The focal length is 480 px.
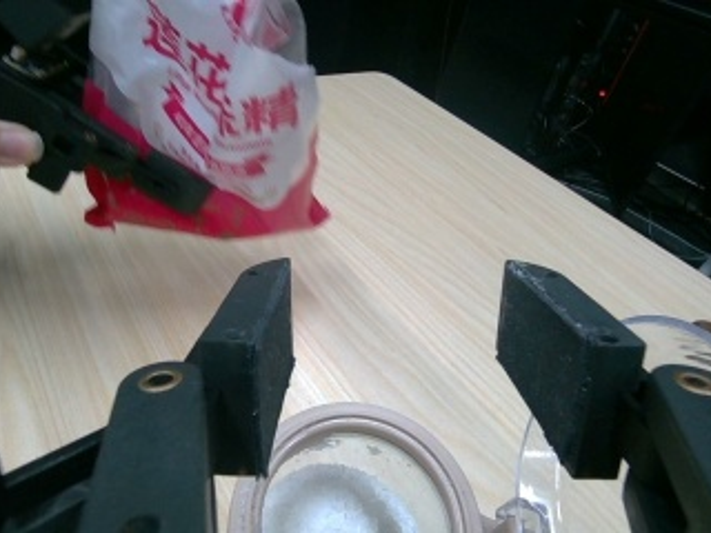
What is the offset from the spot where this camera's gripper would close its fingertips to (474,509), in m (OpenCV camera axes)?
(0.030, 0.073, 0.044)

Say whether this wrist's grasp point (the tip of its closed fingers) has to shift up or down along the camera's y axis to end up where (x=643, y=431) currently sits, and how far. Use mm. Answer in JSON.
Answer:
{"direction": "down", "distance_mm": 17}

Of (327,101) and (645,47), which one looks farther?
(645,47)

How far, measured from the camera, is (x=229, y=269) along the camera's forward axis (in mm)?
350

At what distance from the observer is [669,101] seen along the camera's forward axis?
144.1cm

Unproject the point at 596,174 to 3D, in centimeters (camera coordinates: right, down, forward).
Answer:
(92.1, -35.2, 183.8)

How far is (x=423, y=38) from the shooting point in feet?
5.028

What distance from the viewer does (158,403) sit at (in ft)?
0.207

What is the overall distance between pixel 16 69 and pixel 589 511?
0.362 metres

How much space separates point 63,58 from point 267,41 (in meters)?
0.103

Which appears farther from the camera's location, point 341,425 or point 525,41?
point 525,41

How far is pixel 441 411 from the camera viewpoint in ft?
0.955

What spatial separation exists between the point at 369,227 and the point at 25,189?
0.277 metres

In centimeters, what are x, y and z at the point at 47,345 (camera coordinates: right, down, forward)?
(-17.9, 4.6, 27.9)

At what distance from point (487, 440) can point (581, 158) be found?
1.868m

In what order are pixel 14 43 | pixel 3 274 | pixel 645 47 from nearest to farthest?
pixel 14 43 → pixel 3 274 → pixel 645 47

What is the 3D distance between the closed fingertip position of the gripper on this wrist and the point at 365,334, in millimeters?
218

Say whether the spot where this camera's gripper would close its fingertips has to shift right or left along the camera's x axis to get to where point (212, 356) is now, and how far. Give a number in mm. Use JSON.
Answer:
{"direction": "left", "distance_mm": 30}

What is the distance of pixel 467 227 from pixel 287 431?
12.60 inches

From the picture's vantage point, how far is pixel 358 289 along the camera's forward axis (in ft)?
1.173

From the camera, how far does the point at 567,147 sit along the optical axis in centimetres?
188.7

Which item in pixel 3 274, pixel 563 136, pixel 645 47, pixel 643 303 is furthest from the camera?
pixel 563 136

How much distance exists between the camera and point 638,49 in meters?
1.701

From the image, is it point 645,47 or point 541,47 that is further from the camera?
point 645,47

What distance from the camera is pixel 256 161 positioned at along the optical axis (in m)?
0.254

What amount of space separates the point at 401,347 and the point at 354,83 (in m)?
0.459

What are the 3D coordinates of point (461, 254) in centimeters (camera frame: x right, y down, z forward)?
(9.0, -1.0, 41.2)
